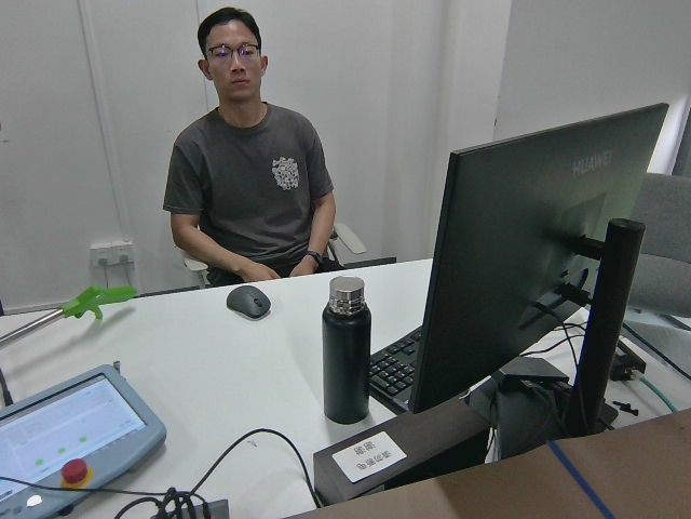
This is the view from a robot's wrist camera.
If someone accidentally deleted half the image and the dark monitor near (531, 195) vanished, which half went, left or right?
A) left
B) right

B)

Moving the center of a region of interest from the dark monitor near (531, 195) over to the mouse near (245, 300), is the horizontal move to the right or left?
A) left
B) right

A)

